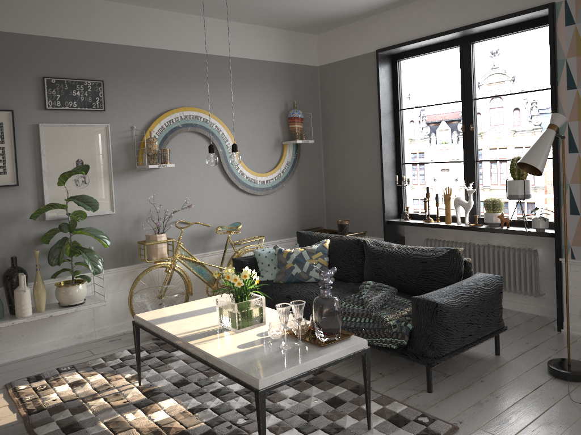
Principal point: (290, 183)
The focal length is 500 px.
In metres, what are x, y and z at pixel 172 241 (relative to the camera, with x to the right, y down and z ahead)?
(-1.08, 0.53, 4.60)

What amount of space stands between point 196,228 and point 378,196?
78.3 inches

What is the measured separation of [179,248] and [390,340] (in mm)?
2310

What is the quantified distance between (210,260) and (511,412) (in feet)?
10.3

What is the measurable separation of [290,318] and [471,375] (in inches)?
53.8

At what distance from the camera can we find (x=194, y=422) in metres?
2.85

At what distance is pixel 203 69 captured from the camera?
16.8ft

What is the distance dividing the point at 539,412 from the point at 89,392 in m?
2.78

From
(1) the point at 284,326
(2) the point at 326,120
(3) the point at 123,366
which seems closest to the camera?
(1) the point at 284,326

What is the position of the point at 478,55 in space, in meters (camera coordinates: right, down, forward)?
(14.07, -9.59, 37.54)

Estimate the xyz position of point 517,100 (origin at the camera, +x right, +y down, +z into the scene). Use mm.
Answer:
(16036, -5862, 35515)

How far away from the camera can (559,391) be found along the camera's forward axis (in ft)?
10.0

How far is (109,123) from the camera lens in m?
4.51

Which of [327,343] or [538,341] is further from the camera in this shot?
[538,341]

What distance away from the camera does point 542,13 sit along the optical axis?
411 centimetres

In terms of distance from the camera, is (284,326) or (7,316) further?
(7,316)

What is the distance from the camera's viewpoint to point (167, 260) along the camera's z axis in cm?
484

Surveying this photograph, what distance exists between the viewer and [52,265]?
3952 millimetres

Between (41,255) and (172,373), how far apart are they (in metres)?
1.56

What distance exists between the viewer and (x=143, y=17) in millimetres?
4708

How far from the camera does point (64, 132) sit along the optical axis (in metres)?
4.25

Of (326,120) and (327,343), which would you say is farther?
(326,120)

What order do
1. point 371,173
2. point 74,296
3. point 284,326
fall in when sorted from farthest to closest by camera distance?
1. point 371,173
2. point 74,296
3. point 284,326
